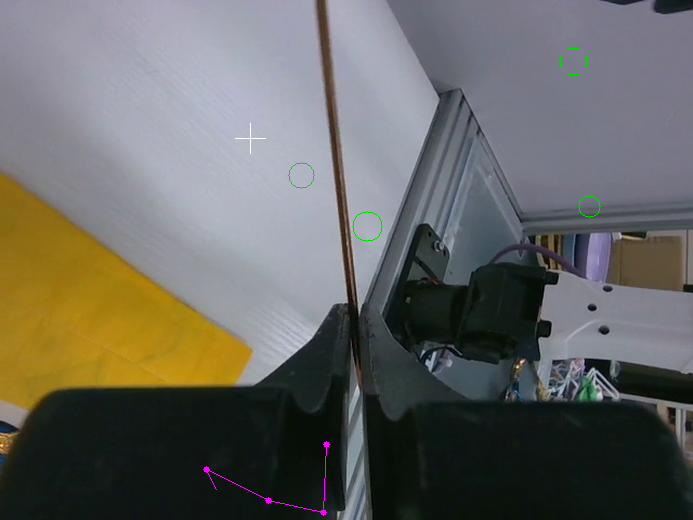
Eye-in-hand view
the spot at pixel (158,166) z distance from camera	25.8 centimetres
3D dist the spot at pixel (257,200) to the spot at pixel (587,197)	58.9 centimetres
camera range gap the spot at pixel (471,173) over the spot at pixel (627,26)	16.2 centimetres
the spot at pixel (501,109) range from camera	58.7 centimetres
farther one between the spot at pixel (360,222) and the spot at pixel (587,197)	The spot at pixel (587,197)
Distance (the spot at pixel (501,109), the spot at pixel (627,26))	17.2 centimetres
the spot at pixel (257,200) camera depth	31.6 centimetres
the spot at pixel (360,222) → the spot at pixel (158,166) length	19.9 centimetres
